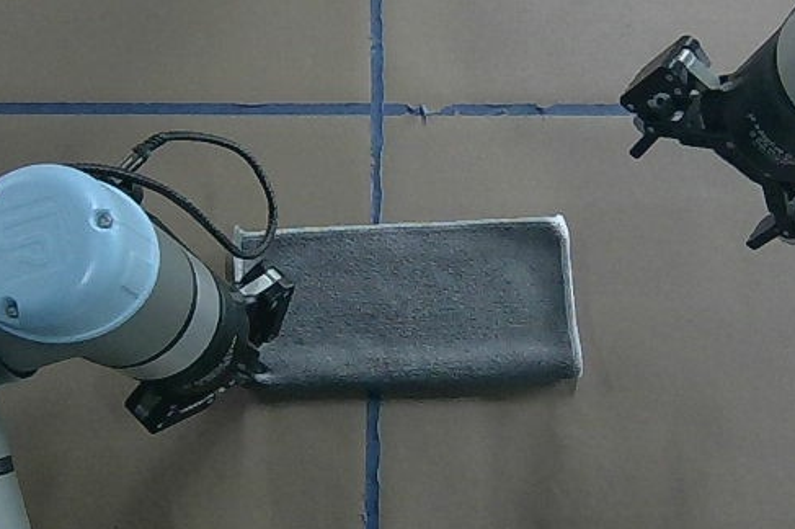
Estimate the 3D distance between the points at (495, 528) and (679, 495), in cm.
13.1
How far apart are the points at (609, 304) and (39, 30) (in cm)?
50.3
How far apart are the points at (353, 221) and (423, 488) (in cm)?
20.4
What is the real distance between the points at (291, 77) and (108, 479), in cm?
33.8
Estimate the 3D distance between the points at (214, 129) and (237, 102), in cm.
3.2
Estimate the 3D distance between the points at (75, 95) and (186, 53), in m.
0.09
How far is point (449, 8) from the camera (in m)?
0.93
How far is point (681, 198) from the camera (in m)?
0.87
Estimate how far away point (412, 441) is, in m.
0.80
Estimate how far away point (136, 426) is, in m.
0.81
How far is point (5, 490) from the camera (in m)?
0.54
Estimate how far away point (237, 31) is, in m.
0.92
